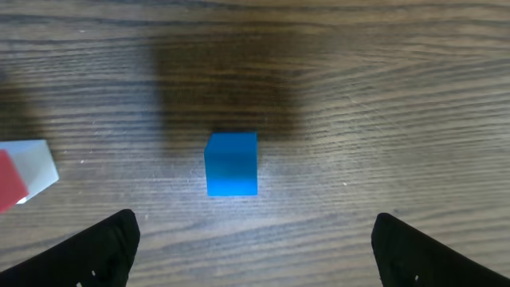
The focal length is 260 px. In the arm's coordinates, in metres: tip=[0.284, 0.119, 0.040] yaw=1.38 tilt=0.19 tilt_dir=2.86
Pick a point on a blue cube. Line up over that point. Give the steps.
Blue cube: at (232, 163)
Going straight down, the gripper lands at: (254, 187)
Gap right in the picture ≈ -0.011 m
Gap up in the picture ≈ 0.013 m
Picture right, in the arm's axes = (cos(yaw), sin(yaw)) = (cos(1.38), sin(1.38)) = (0.190, 0.982)
Picture up, in the arm's axes = (-sin(yaw), cos(yaw)) = (-0.982, 0.190)
Move = gap right × picture right + gap up × picture up = -0.011 × (0.190, 0.982) + 0.013 × (-0.982, 0.190) = (-0.015, -0.008) m
Goal = tip + move = (0.284, 0.119) + (-0.015, -0.008) = (0.269, 0.111) m
Length of the move = √((-0.015)² + (-0.008)²) = 0.017 m
Already lined up (within 0.02 m)? 0.017 < 0.02, so yes
